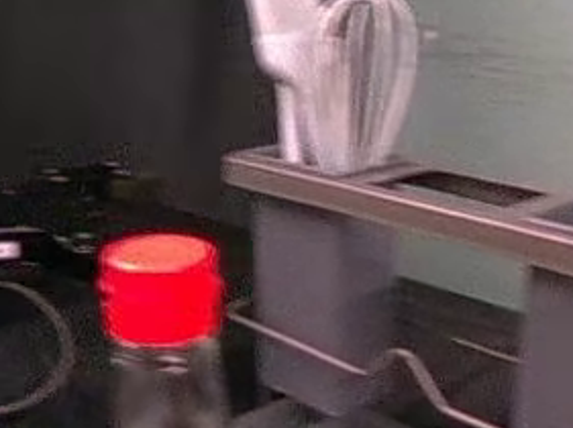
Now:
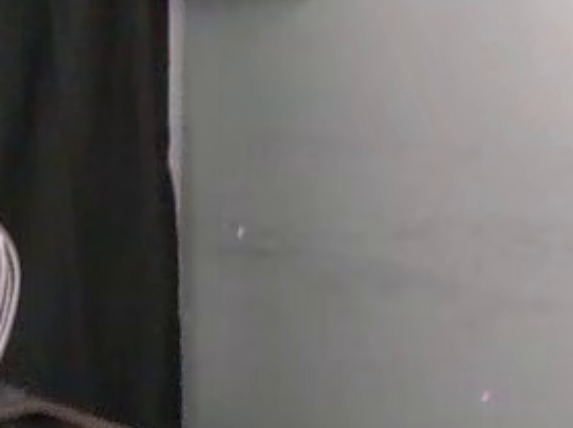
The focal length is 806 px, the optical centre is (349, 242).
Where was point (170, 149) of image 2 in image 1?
out of view
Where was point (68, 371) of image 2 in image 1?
hidden
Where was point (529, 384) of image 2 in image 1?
out of view
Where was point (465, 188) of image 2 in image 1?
out of view
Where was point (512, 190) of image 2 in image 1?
out of view
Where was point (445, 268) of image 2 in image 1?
out of view
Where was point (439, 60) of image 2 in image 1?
out of view
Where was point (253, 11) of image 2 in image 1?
out of view
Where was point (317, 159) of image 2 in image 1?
out of view
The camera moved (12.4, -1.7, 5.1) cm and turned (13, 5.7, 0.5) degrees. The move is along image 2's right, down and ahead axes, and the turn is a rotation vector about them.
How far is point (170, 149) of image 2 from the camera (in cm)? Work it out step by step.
In image 1: out of view, so can't triangulate
Estimated depth ≈ 99.8 cm
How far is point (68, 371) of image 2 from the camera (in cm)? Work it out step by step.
In image 1: hidden, so can't triangulate
Estimated depth ≈ 97.9 cm
